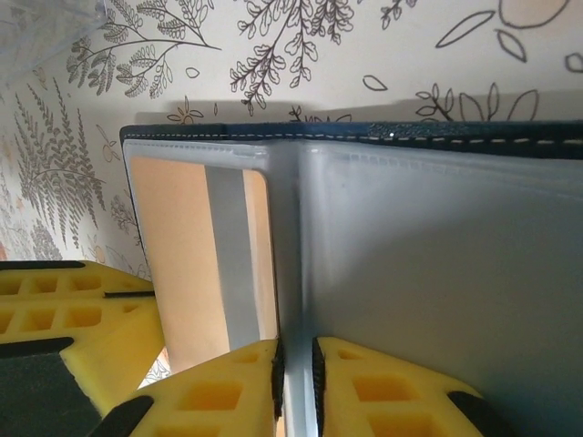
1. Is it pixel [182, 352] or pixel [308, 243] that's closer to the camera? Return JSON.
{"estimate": "pixel [308, 243]"}
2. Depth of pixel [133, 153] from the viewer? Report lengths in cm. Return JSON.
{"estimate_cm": 10.3}
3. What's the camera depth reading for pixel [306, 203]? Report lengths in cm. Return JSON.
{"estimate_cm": 8.1}
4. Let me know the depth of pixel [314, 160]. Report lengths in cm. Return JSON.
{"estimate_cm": 7.7}
